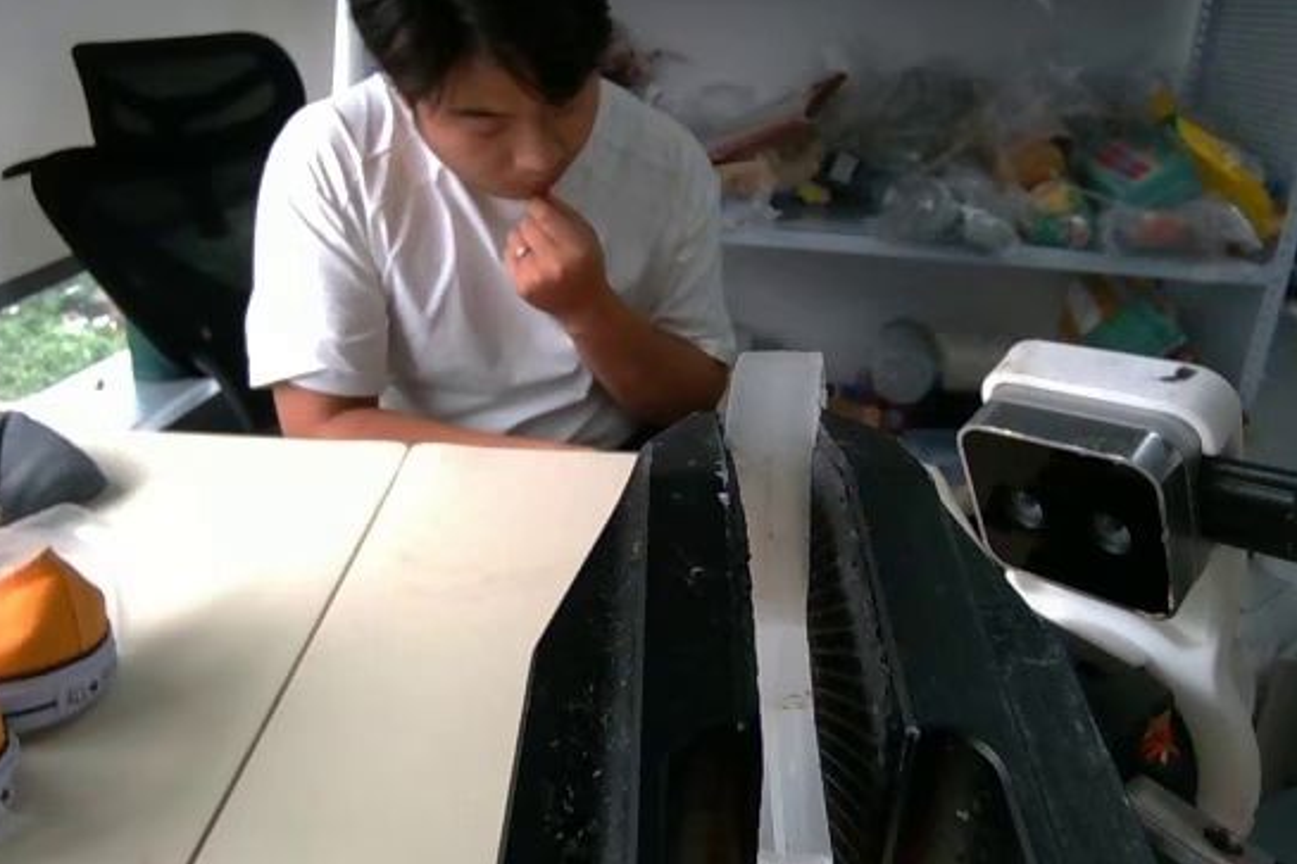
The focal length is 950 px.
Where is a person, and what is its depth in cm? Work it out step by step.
Pixel: (493, 227)
Edge pixels: (277, 142), (708, 160)
Size in the image = sqrt((708 - 277)^2 + (160 - 142)^2) = 431 px
Real size ≈ 41.4 cm
Distance = focal length * real size / size in the image = 950 * 41.4 / 431 = 91.3 cm
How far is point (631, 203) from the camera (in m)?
0.916
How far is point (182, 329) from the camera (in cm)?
114.6
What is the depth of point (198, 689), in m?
0.440
